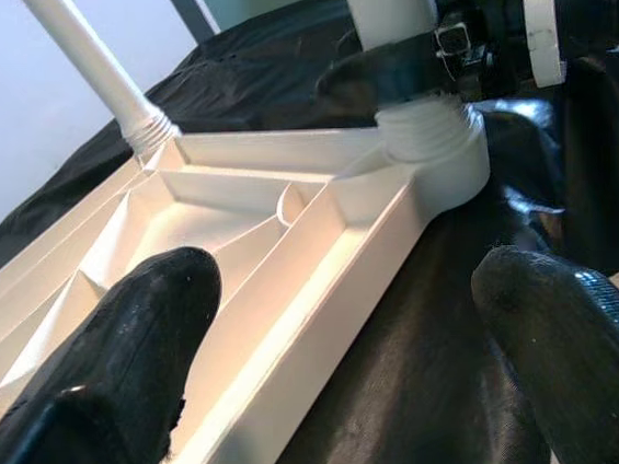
Query: please estimate depth for the surface at 111,76
In cm, please. Round it. Tell me briefly.
Result: Relative to the camera, the surface at 111,76 sits at a depth of 39 centimeters.
Query: please estimate depth for the surface at 262,271
In cm, please. Round it. Tell me briefly.
Result: Relative to the camera, the surface at 262,271 sits at a depth of 23 centimeters.
Query: please estimate depth for the surface at 286,163
In cm, please. Round it. Tell me briefly.
Result: Relative to the camera, the surface at 286,163 sits at a depth of 34 centimeters.
